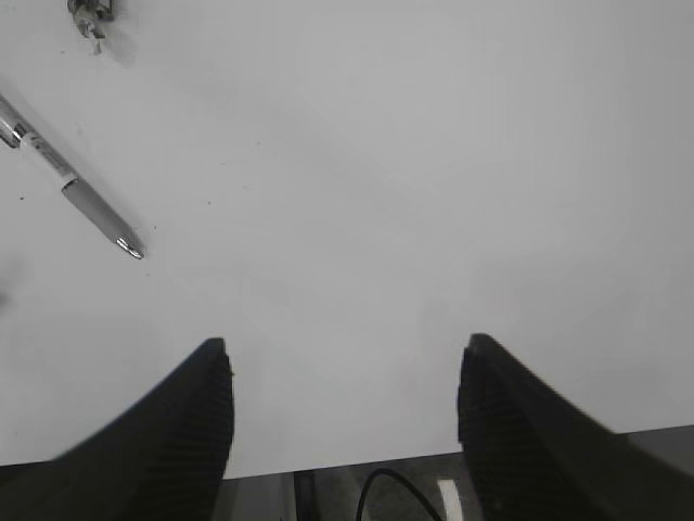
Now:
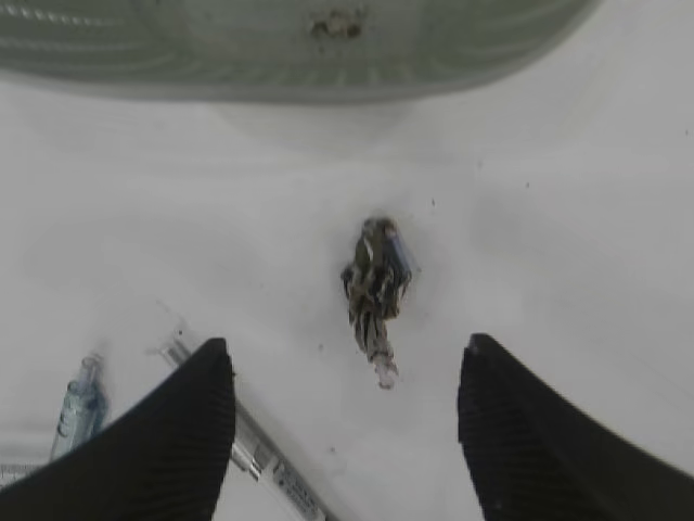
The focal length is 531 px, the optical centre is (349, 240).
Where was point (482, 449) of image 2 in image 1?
on the gripper
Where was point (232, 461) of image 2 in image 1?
[1, 144]
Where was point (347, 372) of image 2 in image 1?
[83, 71]
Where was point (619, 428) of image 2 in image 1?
[277, 99]
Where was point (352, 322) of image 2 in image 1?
[70, 9]
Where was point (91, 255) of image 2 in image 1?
out of view
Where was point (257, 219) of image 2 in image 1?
out of view
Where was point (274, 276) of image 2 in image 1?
out of view
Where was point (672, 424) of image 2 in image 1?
[310, 94]
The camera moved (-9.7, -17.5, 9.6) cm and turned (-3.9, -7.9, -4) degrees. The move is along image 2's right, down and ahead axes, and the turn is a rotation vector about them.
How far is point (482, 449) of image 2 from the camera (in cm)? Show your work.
In image 1: it moves with the camera, so can't triangulate
Depth ≈ 10.5 cm
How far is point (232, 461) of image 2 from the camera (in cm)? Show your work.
In image 1: (1, 144)
Lens distortion: small
Without the rotation = (1, 144) rotated by (3.9, 7.9, 4) degrees = (101, 94)
Parallax in y = 94 - 461 = -367 px
Pixels from centre = 94 - 240 = -146 px
Depth = (focal length · move down - pixels from centre · move ahead) / parallax = (531 · (-17.5) - (-146) · 9.6) / (-367) = (-9292.5 - (-1401.6)) / (-367) = -7890.9 / (-367) = 21.5 cm
